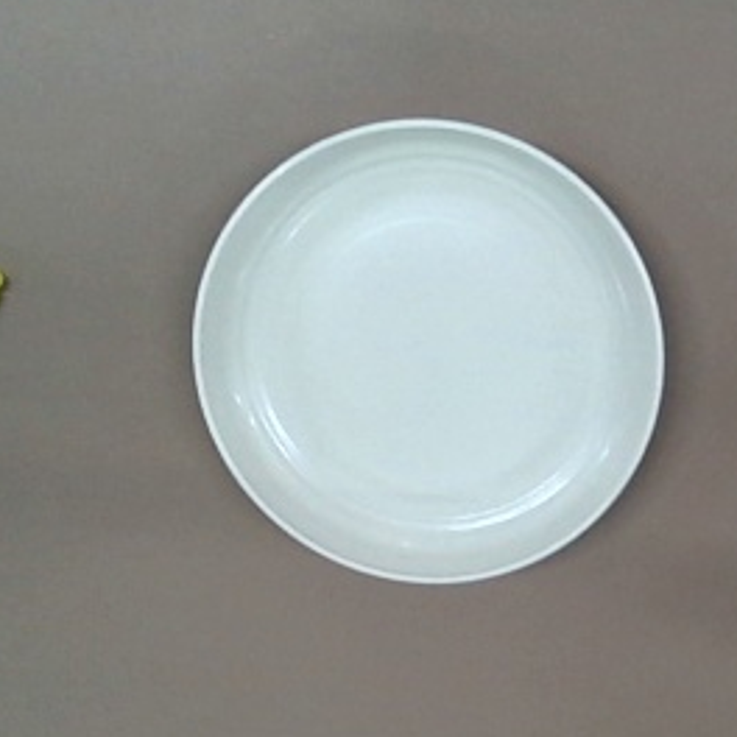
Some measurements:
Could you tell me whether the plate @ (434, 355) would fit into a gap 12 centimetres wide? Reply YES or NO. NO
